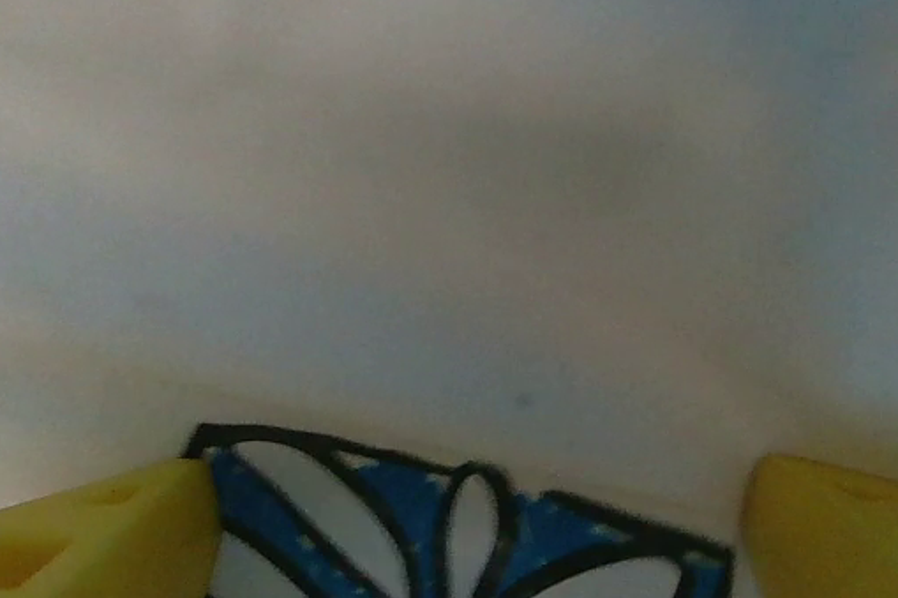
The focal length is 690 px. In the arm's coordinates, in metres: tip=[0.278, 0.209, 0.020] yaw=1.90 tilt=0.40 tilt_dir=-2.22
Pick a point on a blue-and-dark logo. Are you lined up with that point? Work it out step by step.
Blue-and-dark logo: at (454, 558)
Going straight down, the gripper lands at: (489, 482)
Error right in the image ≈ -0.005 m
Error up in the image ≈ -0.011 m
Image right, in the arm's axes = (cos(yaw), sin(yaw)) = (cos(1.90), sin(1.90)) = (-0.323, 0.946)
Image up, in the arm's axes = (-sin(yaw), cos(yaw)) = (-0.946, -0.323)
Move = error right · image right + error up · image up = -0.005 · (-0.323, 0.946) + (-0.011) · (-0.946, -0.323) = (0.012, -0.001) m
Target = tip + move = (0.278, 0.209) + (0.012, -0.001) = (0.290, 0.208) m
Length of the move = √(0.012² + (-0.001)²) = 0.012 m
Lined up (within 0.02 m)? 0.012 < 0.02, so yes
